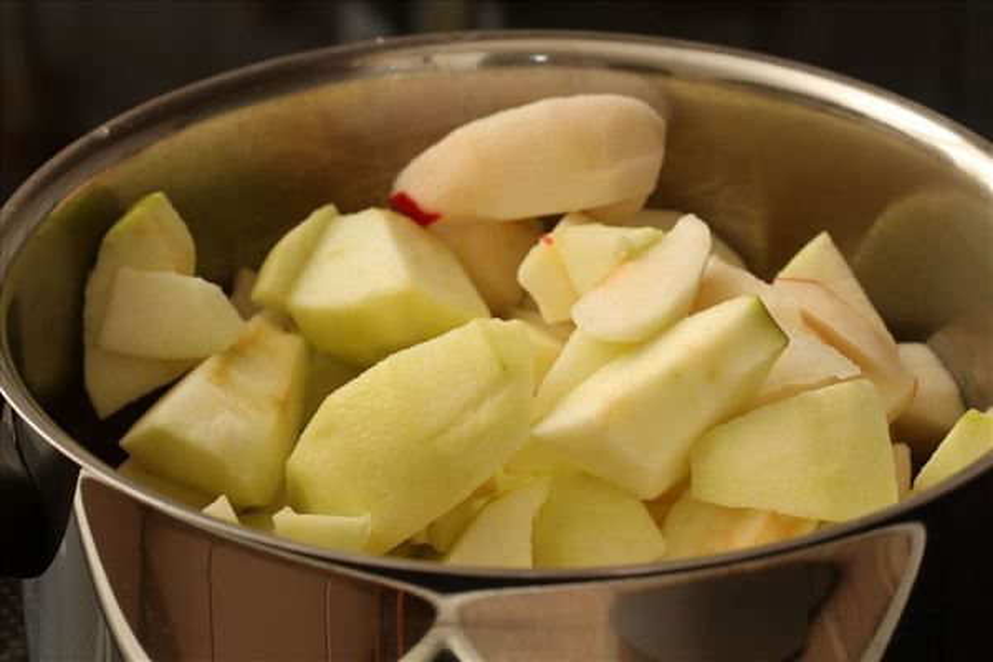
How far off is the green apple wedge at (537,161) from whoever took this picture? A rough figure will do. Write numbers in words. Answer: Fifty-six centimetres
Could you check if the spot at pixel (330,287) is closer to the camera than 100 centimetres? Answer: Yes
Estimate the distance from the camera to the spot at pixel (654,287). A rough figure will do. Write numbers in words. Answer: Fifty-one centimetres
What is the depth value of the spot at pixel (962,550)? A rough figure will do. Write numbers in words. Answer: Forty-five centimetres
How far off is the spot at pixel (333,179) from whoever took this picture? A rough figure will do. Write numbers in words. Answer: Fifty-nine centimetres
